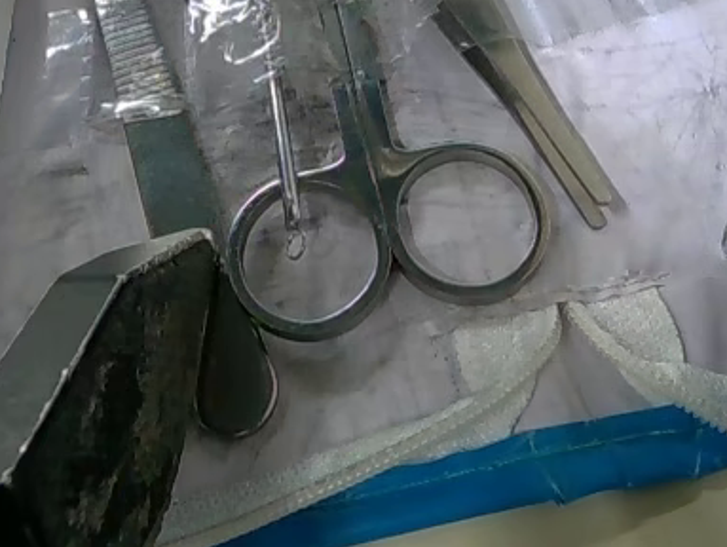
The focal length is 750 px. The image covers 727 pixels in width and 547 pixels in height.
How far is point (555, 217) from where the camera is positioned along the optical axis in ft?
0.352

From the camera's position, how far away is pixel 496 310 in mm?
102

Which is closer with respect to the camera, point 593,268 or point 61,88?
point 593,268

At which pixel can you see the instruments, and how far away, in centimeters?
[344,135], 11.9 centimeters

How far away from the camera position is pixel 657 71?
0.119 metres

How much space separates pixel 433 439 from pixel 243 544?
0.085 ft

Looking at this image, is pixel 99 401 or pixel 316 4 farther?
pixel 316 4

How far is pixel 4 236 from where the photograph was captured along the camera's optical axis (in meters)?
0.119

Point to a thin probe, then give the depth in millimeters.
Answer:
(274, 114), 122 millimeters

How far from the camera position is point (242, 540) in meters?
0.093

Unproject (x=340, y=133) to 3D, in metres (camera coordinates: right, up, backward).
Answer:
(-0.004, 0.023, -0.119)

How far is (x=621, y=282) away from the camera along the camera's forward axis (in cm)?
10.1

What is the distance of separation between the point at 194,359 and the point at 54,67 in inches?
2.96

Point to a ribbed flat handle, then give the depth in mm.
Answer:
[162,169], 119 mm

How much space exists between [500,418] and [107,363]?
0.158ft

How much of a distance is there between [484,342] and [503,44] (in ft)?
0.183

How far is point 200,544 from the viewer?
91 mm

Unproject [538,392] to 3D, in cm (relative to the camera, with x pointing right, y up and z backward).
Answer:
(2.2, -1.5, -9.5)

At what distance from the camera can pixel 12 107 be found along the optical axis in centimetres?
13.4

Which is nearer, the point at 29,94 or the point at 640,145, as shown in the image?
the point at 640,145
